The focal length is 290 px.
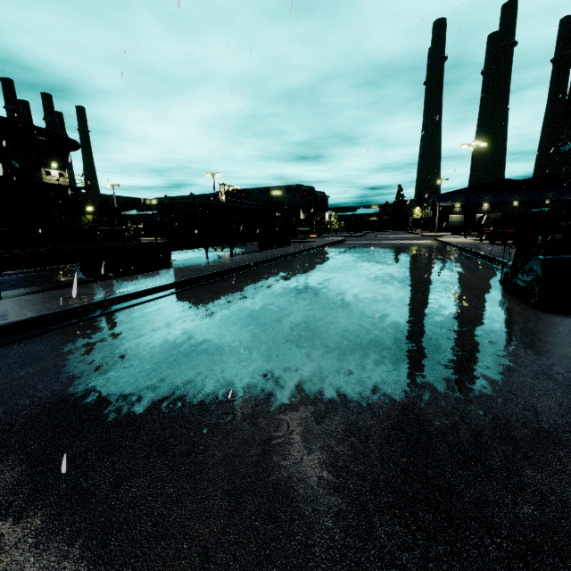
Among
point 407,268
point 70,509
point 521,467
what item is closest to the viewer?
point 70,509

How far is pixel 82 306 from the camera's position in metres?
6.71

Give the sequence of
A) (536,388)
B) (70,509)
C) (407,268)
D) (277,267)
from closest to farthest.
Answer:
(70,509) < (536,388) < (407,268) < (277,267)

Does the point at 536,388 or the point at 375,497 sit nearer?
the point at 375,497

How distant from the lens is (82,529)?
1.89 meters

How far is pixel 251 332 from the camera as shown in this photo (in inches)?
215

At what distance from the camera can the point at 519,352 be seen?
4.30 metres

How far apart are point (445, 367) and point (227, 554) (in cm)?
341

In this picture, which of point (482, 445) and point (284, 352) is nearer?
point (482, 445)

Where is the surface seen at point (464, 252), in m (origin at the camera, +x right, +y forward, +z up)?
(12.15, 19.39, 2.27)

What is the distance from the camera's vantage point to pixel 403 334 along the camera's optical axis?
5168 mm

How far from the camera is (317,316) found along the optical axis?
6344mm

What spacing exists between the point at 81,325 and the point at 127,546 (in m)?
5.59

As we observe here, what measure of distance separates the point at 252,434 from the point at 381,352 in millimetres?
2503

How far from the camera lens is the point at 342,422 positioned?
2.87 m

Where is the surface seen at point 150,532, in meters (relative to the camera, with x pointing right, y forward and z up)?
(-0.88, 1.87, -1.61)

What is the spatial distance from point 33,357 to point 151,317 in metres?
2.26

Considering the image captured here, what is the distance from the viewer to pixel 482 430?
8.88ft

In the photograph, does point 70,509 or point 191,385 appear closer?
point 70,509

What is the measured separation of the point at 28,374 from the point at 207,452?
10.9ft

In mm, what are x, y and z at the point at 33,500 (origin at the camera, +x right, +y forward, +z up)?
(-1866, 2113, -1588)

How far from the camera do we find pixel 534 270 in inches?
259

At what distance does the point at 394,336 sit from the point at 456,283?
5.92 metres
